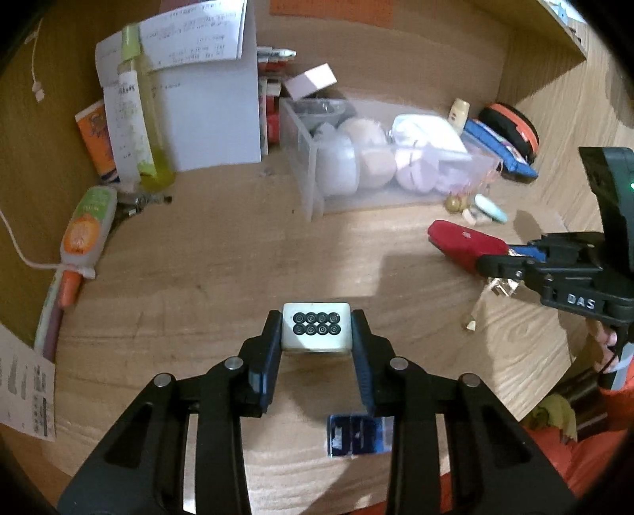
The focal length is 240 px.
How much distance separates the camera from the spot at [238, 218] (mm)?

223

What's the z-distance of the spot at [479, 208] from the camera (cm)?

24.5

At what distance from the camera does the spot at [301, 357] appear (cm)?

14.5

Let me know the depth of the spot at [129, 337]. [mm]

136

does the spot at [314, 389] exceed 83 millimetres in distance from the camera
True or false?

true

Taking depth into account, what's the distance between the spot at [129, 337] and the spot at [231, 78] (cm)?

27.2

